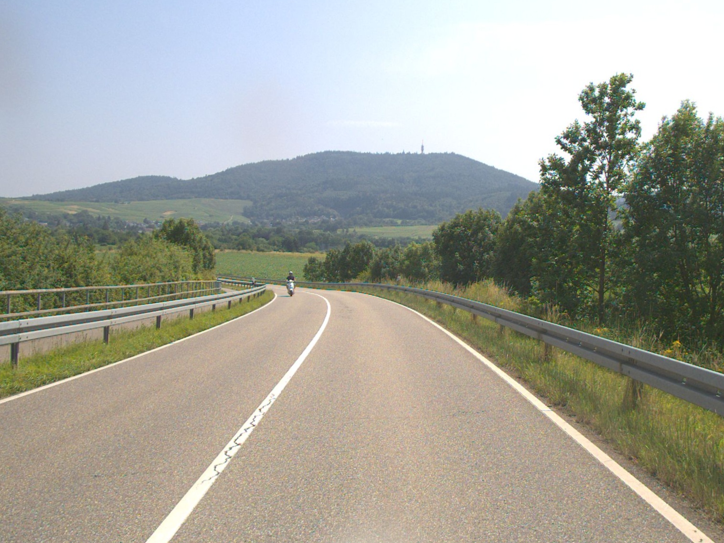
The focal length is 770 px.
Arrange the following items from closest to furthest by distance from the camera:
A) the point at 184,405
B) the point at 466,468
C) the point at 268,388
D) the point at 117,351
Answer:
the point at 466,468 → the point at 184,405 → the point at 268,388 → the point at 117,351

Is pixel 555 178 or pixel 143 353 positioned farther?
pixel 555 178

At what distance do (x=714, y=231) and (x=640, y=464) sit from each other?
1269 centimetres

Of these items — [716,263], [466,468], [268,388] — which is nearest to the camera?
[466,468]

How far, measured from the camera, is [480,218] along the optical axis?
47.7 metres

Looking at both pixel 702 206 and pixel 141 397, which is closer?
pixel 141 397

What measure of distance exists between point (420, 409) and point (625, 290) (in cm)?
1353

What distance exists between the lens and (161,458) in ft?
20.4

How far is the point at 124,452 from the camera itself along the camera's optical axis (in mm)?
6443

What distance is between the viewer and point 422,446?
6563 mm

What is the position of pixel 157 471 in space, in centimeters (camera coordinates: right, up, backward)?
(-152, -142, -584)

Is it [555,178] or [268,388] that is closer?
[268,388]

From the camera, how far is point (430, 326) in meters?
20.9

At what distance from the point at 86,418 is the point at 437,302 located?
2081cm

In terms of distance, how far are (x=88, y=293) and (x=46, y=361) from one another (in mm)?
16384

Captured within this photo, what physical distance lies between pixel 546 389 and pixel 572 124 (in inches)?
505

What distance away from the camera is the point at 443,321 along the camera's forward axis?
2225 cm

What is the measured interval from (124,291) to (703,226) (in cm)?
2156

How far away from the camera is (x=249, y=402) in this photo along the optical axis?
29.3 feet

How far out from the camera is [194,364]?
503 inches

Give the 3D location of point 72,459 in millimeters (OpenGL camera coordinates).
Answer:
(-2288, -1417, -6222)

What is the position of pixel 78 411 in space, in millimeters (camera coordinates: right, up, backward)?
(-3038, -1433, -8436)

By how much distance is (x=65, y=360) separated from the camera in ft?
40.1
